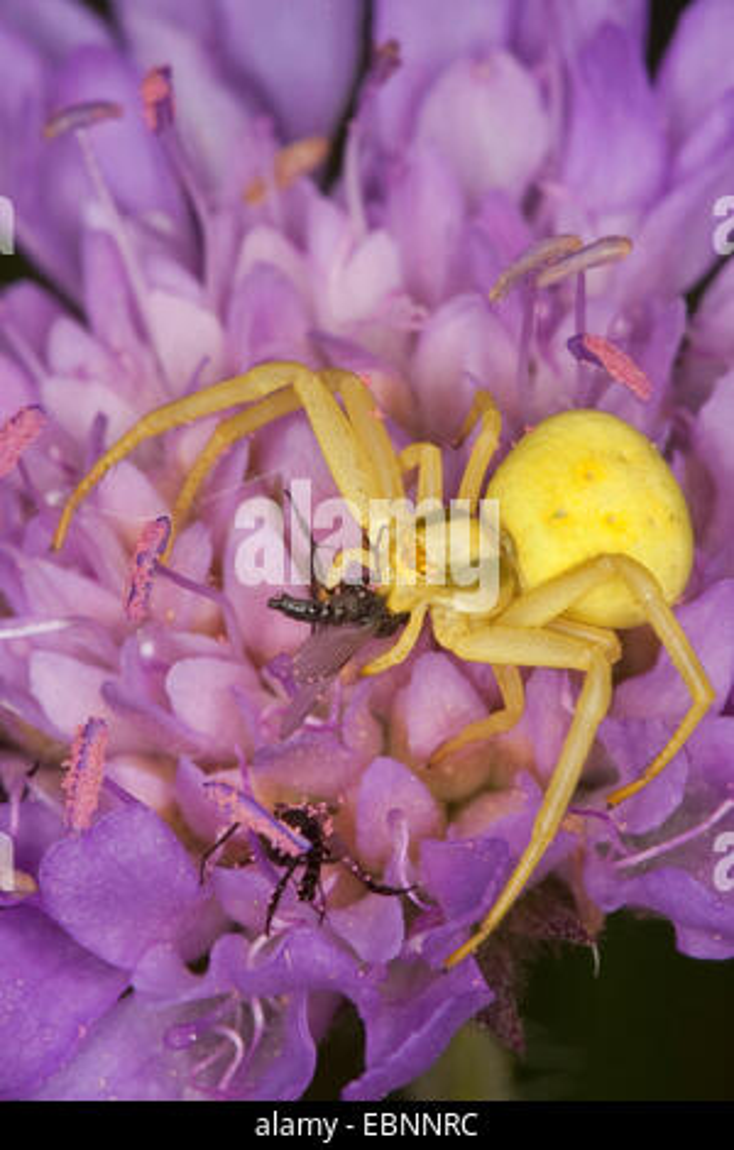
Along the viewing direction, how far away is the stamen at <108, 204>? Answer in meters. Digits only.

0.086

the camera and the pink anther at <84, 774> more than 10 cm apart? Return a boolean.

false

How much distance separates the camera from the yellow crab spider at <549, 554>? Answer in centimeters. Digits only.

7.5

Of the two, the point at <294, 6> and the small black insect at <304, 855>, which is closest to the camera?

small black insect at <304, 855>

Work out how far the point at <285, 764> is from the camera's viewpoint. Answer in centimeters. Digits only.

7.4

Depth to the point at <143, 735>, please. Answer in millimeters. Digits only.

76

